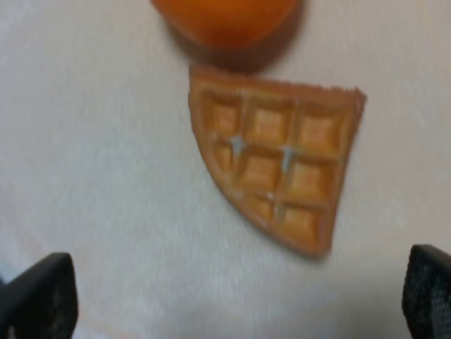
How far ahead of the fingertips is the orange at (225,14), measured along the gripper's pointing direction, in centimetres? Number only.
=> 8.0
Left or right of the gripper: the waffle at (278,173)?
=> right
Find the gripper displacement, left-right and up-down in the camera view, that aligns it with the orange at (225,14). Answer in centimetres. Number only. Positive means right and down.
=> (-0.1, -6.5)
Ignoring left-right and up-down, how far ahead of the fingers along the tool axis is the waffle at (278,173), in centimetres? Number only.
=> 7.9
